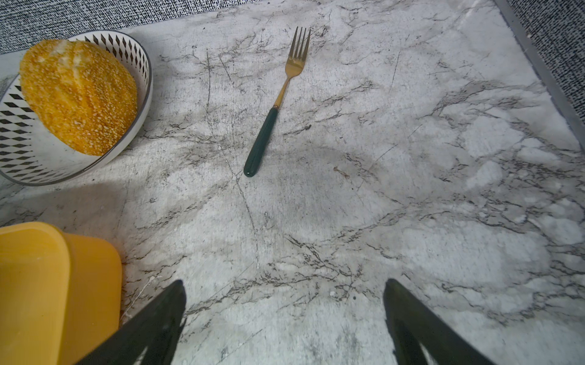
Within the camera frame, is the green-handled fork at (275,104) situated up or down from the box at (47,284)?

Up

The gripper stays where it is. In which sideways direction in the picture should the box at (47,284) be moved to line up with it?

Right

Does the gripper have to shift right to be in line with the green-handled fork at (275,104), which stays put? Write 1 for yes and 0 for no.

0

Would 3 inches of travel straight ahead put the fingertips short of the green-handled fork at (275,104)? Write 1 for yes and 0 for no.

1

